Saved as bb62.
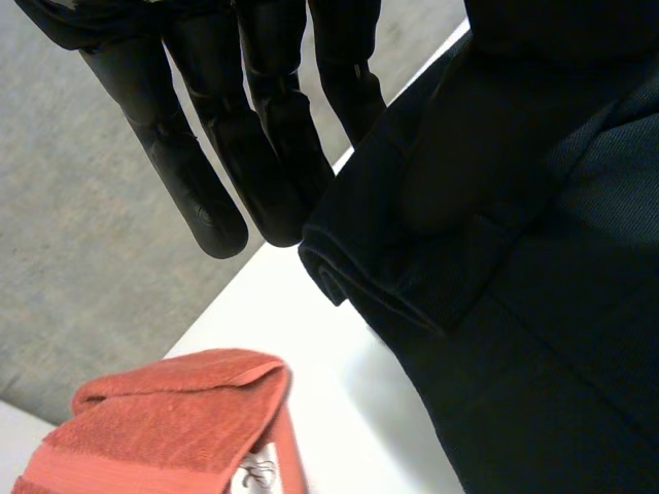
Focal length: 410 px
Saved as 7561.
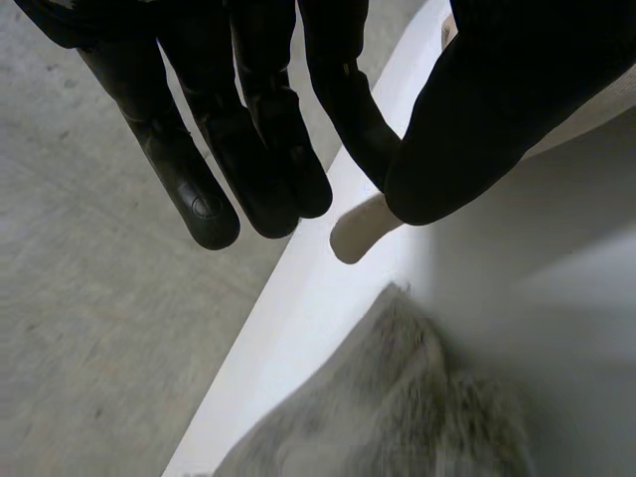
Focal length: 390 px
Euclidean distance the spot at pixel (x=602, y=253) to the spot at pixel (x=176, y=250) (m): 0.478
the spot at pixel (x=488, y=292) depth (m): 0.159
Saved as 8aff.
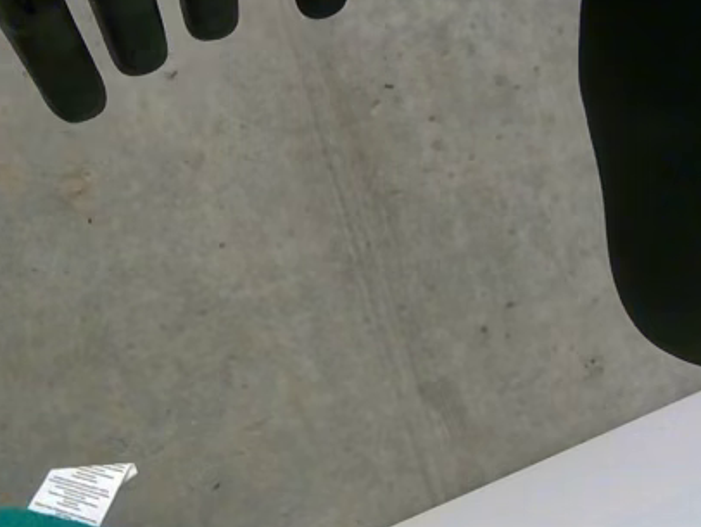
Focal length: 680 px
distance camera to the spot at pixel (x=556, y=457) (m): 0.726
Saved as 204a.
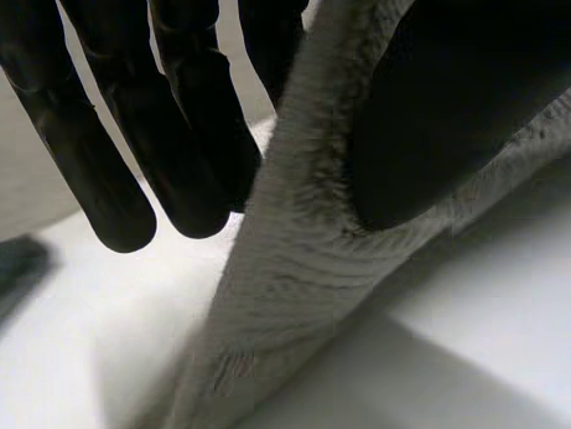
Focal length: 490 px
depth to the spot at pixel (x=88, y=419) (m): 0.164
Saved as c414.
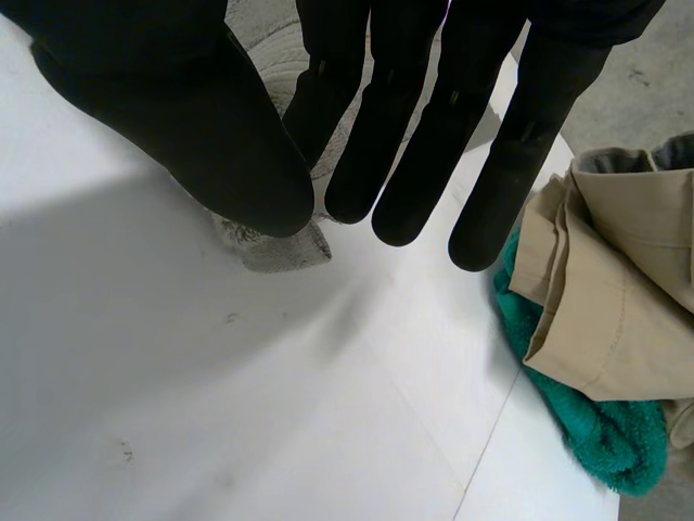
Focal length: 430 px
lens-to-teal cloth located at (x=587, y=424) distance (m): 0.270
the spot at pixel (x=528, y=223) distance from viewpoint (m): 0.271
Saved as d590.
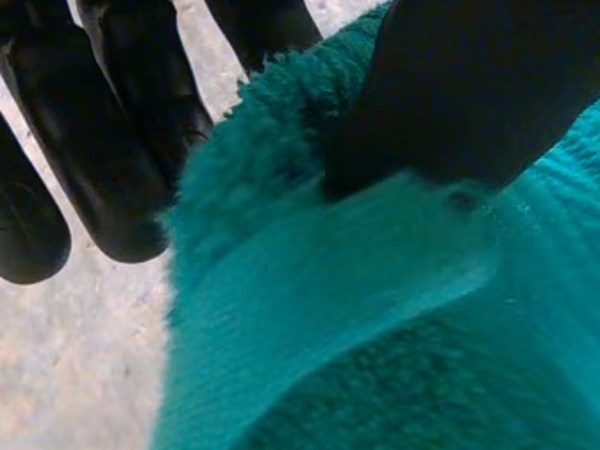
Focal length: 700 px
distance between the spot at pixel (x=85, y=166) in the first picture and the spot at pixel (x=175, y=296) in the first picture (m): 0.215
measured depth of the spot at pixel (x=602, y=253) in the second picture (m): 0.124
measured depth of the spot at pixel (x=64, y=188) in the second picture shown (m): 0.470
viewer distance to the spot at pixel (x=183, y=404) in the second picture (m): 0.480
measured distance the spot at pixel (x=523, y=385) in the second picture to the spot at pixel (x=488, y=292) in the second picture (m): 0.044
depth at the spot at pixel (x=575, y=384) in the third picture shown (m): 0.746
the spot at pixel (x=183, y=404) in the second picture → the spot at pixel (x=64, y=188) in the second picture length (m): 0.303
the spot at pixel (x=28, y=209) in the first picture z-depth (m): 0.512
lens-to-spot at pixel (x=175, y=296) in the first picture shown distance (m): 0.603
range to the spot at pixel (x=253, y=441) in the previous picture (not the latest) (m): 0.150
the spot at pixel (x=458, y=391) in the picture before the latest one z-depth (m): 0.233
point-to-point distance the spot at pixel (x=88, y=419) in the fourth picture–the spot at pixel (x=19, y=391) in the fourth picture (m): 0.056
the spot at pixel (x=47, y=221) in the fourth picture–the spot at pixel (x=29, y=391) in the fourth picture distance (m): 0.388
